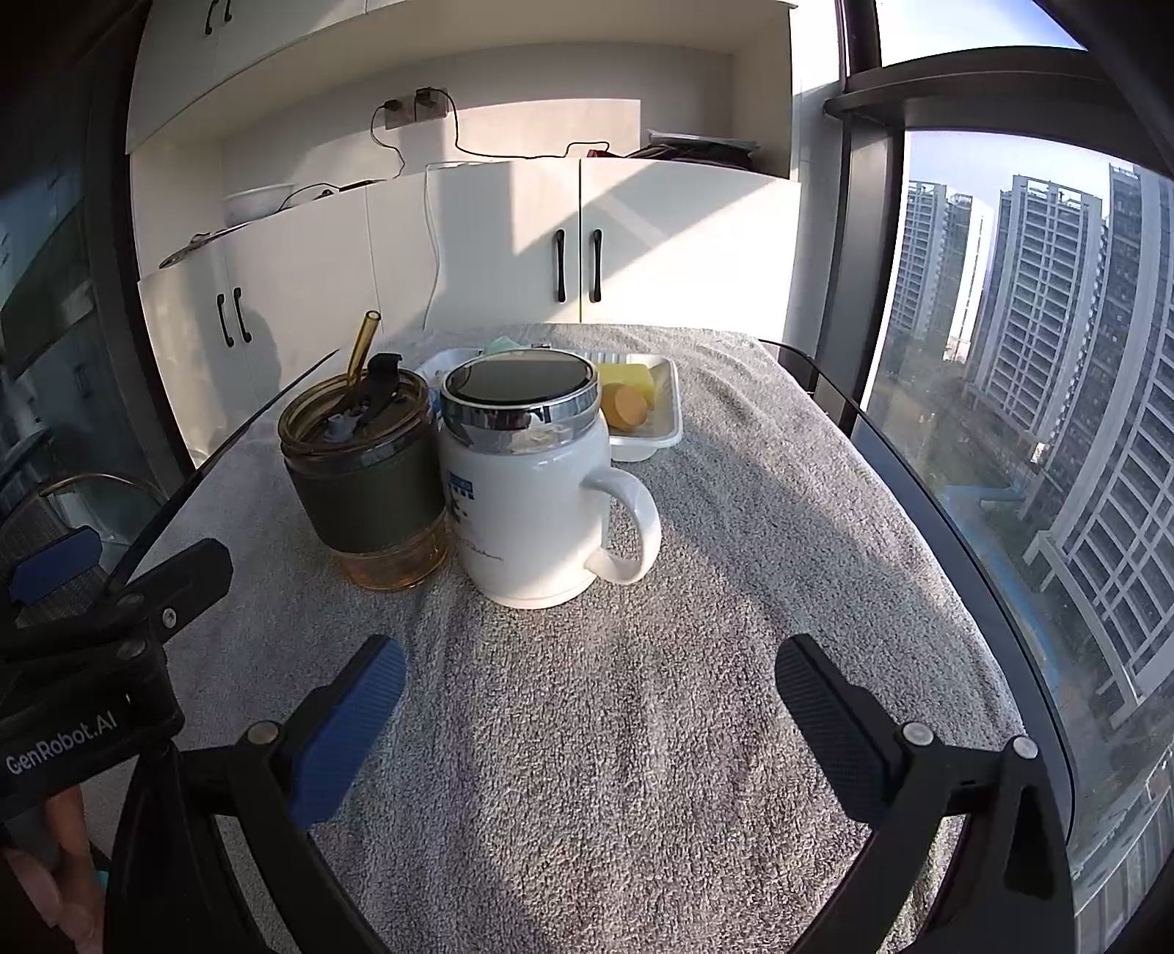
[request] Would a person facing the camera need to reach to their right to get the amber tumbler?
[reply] yes
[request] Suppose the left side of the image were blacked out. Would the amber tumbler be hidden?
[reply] yes
